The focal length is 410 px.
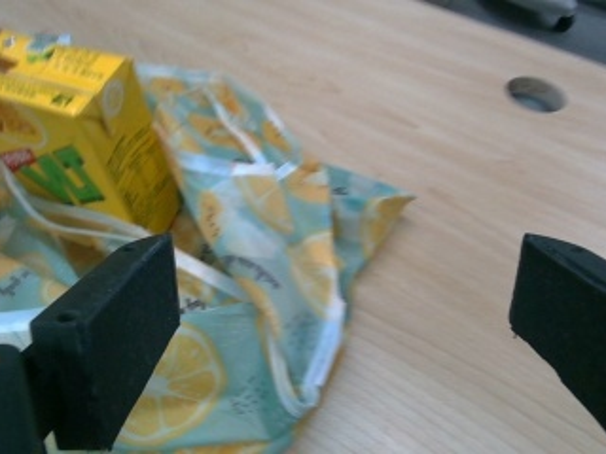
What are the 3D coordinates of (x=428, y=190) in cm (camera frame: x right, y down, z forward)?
(8.5, -2.5, 27.6)

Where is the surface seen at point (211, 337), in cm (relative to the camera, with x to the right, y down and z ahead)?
(-4.2, 5.1, 19.0)

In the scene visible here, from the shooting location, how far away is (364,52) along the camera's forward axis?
1.227 feet

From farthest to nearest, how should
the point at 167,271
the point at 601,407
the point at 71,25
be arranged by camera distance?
the point at 71,25 > the point at 167,271 > the point at 601,407

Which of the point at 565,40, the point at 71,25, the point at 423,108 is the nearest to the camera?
the point at 423,108

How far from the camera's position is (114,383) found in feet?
0.227

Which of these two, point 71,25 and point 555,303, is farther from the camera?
point 71,25

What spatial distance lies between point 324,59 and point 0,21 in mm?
307

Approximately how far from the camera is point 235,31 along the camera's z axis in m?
0.390

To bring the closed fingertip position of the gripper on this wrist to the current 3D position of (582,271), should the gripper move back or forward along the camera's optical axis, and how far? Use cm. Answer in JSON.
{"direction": "back", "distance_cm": 3.7}

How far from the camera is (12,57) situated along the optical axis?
6.66 inches

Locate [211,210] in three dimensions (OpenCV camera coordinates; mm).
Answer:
(-46, -8, 210)

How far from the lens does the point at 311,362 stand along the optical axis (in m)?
0.191

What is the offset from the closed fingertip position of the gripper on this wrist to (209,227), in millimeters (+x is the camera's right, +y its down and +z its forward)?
(-57, -6, 94)

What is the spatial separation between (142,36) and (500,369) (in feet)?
1.282

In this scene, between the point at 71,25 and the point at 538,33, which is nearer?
the point at 71,25

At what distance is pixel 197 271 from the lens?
0.207 meters

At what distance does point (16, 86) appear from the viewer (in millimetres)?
160

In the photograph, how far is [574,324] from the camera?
0.251 feet

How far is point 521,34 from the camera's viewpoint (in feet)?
4.797

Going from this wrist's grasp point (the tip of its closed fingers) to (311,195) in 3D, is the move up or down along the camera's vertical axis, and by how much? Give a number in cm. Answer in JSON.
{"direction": "up", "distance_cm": 2.4}

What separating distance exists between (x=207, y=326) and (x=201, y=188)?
0.071 meters

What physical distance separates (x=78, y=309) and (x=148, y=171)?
0.158m

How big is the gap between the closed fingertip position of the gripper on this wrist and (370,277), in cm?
12.9

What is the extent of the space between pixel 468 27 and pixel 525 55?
0.213 ft

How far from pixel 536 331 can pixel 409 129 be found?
0.807 feet
